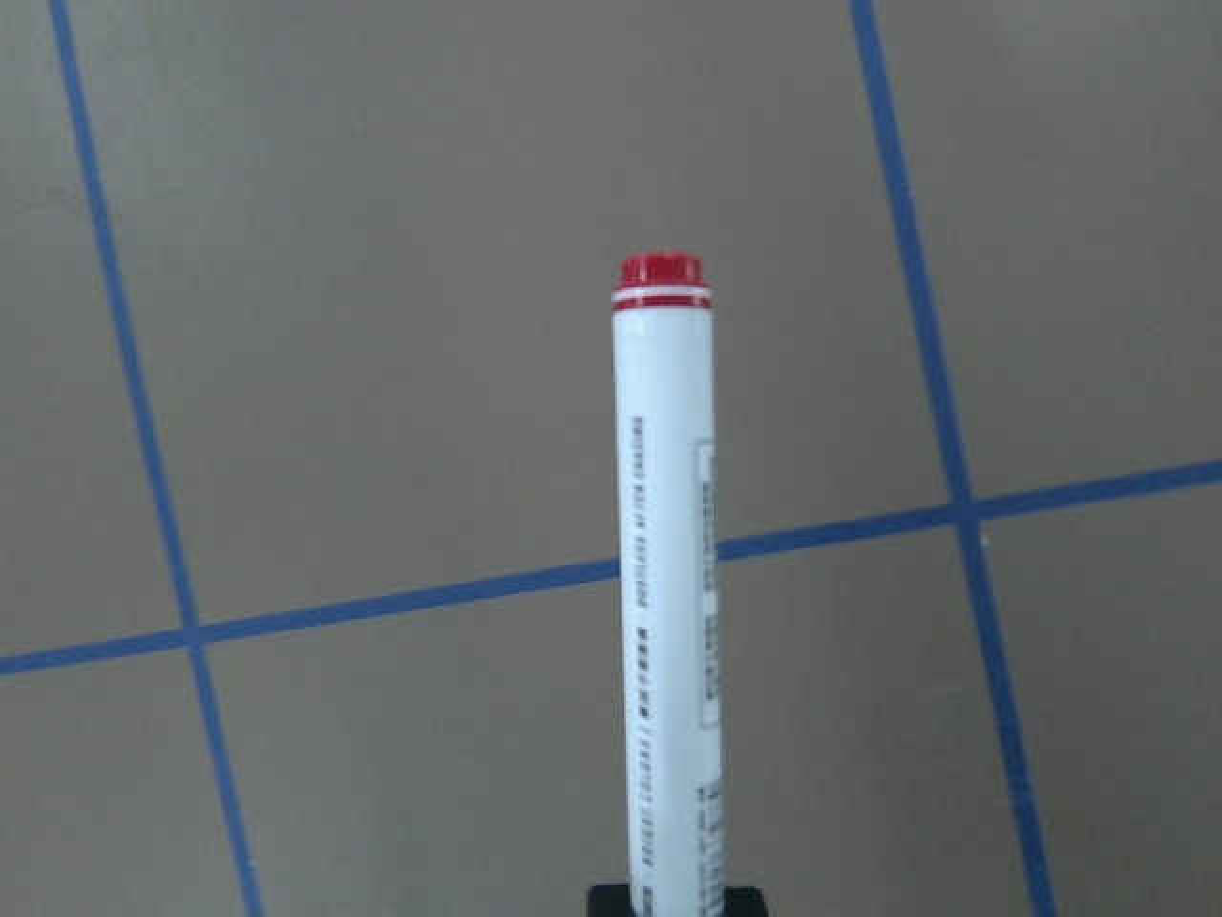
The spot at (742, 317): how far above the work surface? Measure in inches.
0.0
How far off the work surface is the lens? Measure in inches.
16.7
